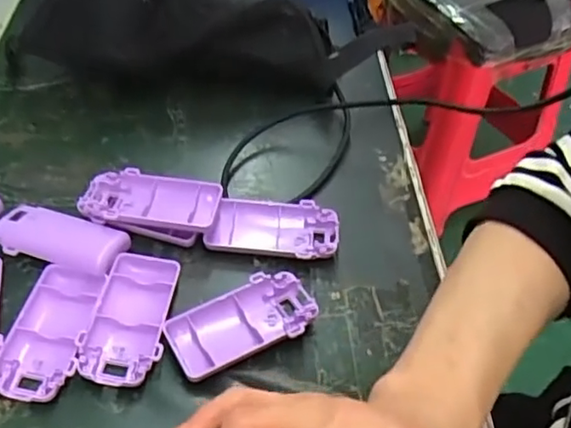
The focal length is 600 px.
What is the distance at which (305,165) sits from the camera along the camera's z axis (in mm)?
513

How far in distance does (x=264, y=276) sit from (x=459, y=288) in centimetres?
12.5

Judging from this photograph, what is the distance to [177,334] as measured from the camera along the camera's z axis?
37.6 cm

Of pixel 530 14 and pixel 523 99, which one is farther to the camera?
pixel 523 99

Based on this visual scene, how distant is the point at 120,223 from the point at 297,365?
0.16 metres

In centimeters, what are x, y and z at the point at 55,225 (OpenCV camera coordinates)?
(-16.5, 0.9, 41.8)

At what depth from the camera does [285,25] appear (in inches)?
21.51

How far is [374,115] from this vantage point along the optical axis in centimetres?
53.9

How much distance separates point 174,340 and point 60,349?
7.0 centimetres

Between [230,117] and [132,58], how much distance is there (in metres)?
0.10

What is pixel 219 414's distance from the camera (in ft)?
0.80

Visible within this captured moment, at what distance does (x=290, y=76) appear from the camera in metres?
0.55

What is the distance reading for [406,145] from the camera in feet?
1.73

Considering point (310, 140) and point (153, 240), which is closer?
point (153, 240)

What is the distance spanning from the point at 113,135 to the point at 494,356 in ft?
1.17

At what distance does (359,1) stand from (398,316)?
14.42 inches

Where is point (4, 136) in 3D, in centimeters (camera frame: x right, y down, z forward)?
(-24.9, -6.9, 51.5)

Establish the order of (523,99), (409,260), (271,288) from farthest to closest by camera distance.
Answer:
(523,99) → (409,260) → (271,288)

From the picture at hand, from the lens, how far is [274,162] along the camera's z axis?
0.52m

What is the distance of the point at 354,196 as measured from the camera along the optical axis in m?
0.47

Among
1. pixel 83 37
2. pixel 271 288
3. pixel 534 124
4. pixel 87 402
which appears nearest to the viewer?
pixel 87 402

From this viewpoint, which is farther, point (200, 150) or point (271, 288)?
point (200, 150)

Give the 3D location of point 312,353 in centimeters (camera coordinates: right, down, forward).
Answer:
(1.7, 8.8, 38.2)
